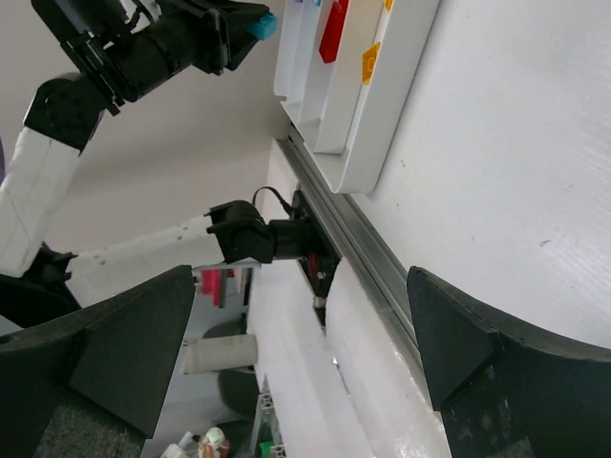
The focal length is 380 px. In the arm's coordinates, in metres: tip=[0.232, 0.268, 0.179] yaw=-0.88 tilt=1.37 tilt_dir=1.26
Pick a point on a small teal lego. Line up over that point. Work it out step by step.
Small teal lego: pixel (262, 29)
Where the gripper would land: (580, 271)
Offset right in the image ≈ -0.297 m
Offset up in the image ≈ 0.299 m
Image right, in the arm's axes = (cos(yaw), sin(yaw)) = (cos(-0.88), sin(-0.88)) = (0.637, -0.771)
Image up, in the arm's axes = (-sin(yaw), cos(yaw)) = (0.771, 0.637)
Move = offset right · image right + offset up · image up = -0.297 · (0.637, -0.771) + 0.299 · (0.771, 0.637) = (0.041, 0.419) m
Target = tip + move = (0.232, 0.268) + (0.041, 0.419) = (0.273, 0.687) m
Distance to move = √(0.041² + 0.419²) = 0.421 m
Lined up before the move (within 0.02 m)? 0.421 ≥ 0.02, so no
